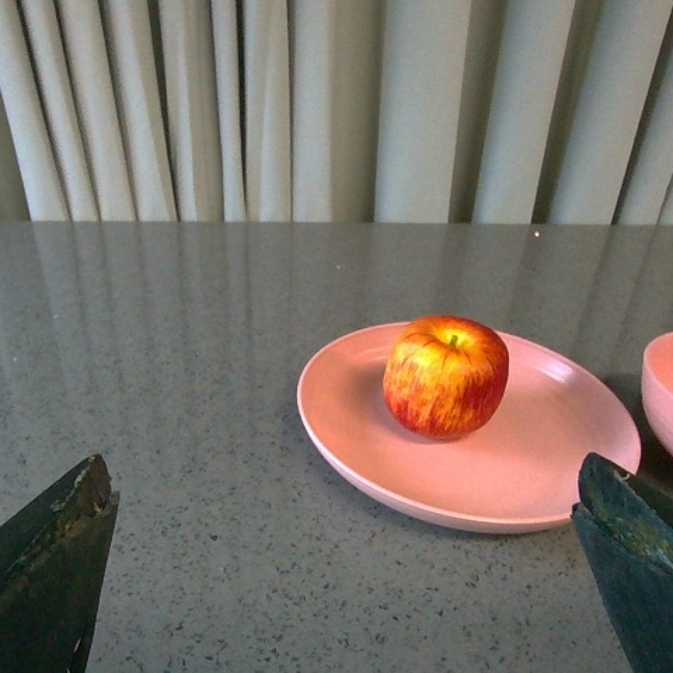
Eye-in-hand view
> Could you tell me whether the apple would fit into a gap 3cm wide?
no
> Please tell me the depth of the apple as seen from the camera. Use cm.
30.2cm
